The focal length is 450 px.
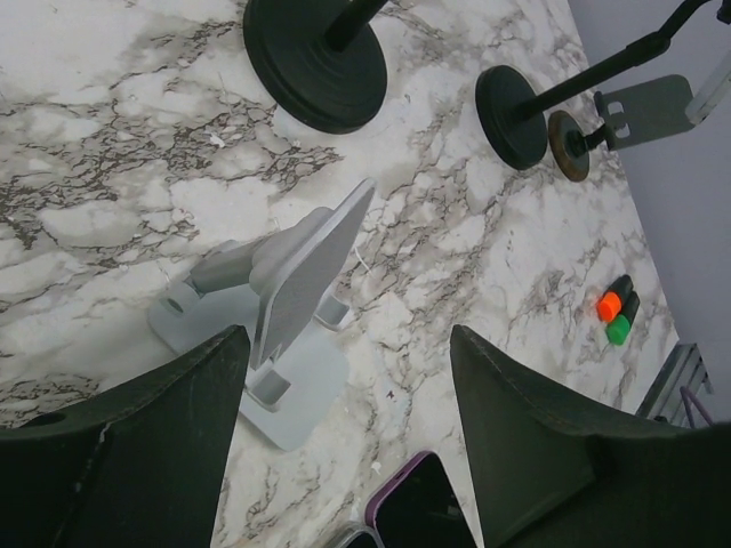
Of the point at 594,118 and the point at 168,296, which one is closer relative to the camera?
the point at 168,296

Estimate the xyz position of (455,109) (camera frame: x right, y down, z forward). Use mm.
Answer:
(81, -161, 421)

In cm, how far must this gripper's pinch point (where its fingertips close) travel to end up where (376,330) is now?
16.1

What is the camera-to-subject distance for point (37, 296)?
0.626 ft

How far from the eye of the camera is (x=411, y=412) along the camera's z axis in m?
0.316

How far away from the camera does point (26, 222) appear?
0.193 metres

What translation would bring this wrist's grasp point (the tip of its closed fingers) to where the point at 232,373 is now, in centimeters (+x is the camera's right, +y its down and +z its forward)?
(-3.3, 0.8, -2.1)

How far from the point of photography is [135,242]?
22.0 cm

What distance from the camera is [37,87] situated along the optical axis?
0.673 feet

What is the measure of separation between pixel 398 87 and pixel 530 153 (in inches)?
7.00

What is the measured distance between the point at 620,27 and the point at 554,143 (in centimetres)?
29.2

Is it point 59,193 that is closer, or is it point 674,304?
point 59,193

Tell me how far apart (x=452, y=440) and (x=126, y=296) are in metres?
0.246

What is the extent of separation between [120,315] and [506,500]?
7.53 inches

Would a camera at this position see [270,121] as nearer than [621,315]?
Yes

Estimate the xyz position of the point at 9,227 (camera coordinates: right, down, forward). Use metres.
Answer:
(-0.154, -0.022, 0.189)

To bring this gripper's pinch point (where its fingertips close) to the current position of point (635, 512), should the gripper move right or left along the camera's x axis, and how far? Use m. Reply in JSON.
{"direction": "right", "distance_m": 0.038}

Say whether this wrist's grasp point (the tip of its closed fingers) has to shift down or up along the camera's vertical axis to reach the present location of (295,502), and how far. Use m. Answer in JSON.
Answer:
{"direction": "down", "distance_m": 0.106}

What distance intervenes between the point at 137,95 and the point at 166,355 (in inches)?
5.40

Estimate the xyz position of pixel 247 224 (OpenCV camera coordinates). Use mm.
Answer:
(-71, -32, 261)

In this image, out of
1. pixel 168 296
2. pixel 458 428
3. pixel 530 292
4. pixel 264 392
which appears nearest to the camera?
pixel 264 392

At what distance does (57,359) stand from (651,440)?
0.722 ft

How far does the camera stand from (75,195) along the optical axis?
0.207 m

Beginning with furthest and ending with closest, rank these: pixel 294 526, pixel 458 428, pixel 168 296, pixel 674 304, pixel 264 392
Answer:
pixel 674 304 → pixel 458 428 → pixel 294 526 → pixel 168 296 → pixel 264 392

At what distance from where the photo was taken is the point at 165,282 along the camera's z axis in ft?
0.741

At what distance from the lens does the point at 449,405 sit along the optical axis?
34.2 centimetres

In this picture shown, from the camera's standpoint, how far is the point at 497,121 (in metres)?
0.440
